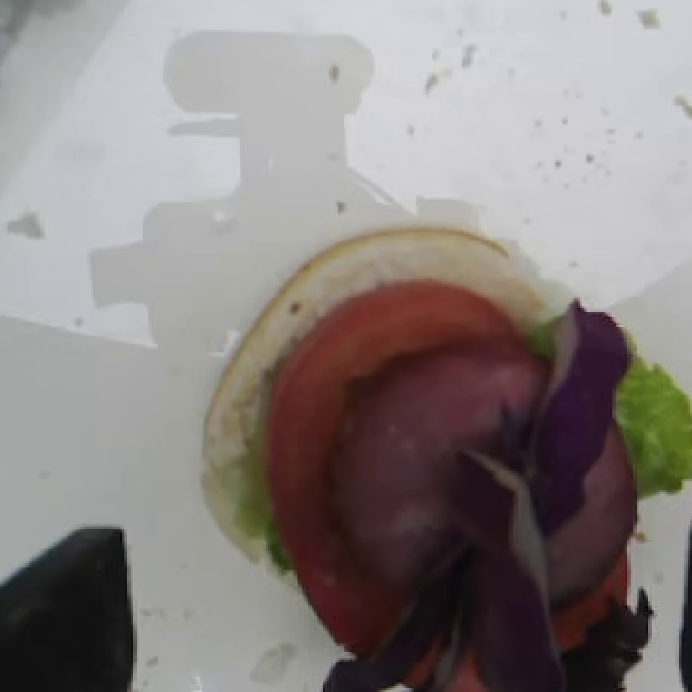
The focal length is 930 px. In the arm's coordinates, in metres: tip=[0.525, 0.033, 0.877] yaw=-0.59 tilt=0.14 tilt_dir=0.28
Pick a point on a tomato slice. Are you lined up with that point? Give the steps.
Tomato slice: pixel (407, 318)
Where the gripper would land: (382, 457)
Error right in the picture ≈ 0.007 m
Error up in the picture ≈ 0.022 m
Picture right, in the arm's axes = (cos(yaw), sin(yaw)) = (cos(-0.59), sin(-0.59)) = (0.831, -0.556)
Picture up, in the arm's axes = (-sin(yaw), cos(yaw)) = (0.556, 0.831)
Move = error right * picture right + error up * picture up = 0.007 * (0.831, -0.556) + 0.022 * (0.556, 0.831) = (0.018, 0.014) m
New position = tip + move = (0.525, 0.033) + (0.018, 0.014) = (0.543, 0.047) m
Length of the move = sqrt(0.018^2 + 0.014^2) = 0.023 m
Lined up (within 0.02 m)? 0.023 >= 0.02, so no
